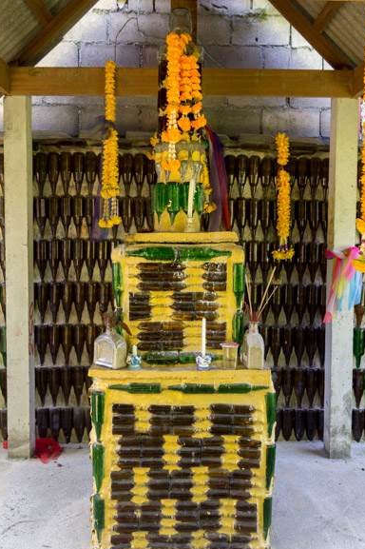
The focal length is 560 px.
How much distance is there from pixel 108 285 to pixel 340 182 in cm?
242

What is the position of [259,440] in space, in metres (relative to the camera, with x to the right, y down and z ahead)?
(0.47, 1.00, 3.38)

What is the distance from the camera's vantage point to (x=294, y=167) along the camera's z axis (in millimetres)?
5648

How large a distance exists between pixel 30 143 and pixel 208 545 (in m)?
3.57

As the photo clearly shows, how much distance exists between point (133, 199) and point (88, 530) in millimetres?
3104

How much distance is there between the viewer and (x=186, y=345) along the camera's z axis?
11.9 feet

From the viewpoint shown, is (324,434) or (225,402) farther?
(324,434)

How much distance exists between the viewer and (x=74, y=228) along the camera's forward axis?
5567 millimetres

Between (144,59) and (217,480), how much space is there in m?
4.38

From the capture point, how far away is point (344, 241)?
197 inches

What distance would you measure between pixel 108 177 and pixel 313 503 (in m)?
3.00

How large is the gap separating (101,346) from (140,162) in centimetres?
265

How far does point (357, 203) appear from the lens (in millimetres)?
5674

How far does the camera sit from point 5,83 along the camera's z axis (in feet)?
15.2

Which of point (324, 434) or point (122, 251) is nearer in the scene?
point (122, 251)

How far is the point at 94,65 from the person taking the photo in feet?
19.5

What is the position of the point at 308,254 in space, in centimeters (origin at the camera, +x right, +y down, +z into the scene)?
(128, -20, 567)

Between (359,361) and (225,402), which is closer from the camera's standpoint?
(225,402)

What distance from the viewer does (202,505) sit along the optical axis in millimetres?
3400

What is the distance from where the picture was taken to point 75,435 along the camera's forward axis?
18.5 feet

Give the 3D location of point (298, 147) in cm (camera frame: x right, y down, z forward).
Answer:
(117, -128, 564)
